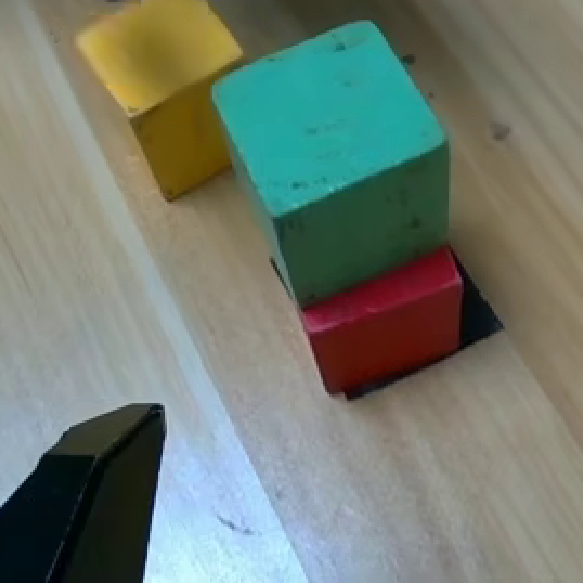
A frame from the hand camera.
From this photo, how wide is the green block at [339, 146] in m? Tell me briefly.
For the green block at [339, 146], the width is 0.043 metres.

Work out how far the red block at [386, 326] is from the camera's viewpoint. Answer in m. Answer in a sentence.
In this image, the depth of the red block at [386, 326] is roughly 0.220 metres.

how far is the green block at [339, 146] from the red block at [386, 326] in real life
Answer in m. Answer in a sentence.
Measured in 3D, the distance from the red block at [386, 326] to the green block at [339, 146] is 0.052 metres.

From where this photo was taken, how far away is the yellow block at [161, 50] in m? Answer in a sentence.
The distance between the lens and the yellow block at [161, 50] is 0.250 metres.

